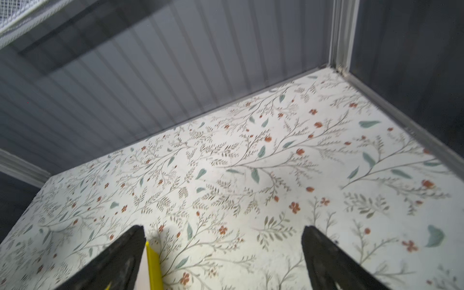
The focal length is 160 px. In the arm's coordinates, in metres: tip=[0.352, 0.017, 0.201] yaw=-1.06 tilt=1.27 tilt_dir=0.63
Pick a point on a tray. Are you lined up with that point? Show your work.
Tray: at (152, 264)
Where the gripper would land if it went straight down: (273, 279)
Gap right in the image ~ -0.187 m
Gap up in the image ~ 0.024 m
Image right, in the arm's axes = (cos(yaw), sin(yaw)) = (cos(-1.06), sin(-1.06)) = (0.489, -0.872)
Image up, in the arm's axes = (-sin(yaw), cos(yaw)) = (0.872, 0.489)
Move = gap right * image right + gap up * image up = -0.187 * (0.489, -0.872) + 0.024 * (0.872, 0.489) = (-0.071, 0.175) m
Target = tip + move = (0.352, 0.017) + (-0.071, 0.175) = (0.281, 0.192) m
Length of the move = sqrt((-0.071)**2 + 0.175**2) = 0.189 m
Lined up (within 0.02 m)? 0.189 >= 0.02, so no
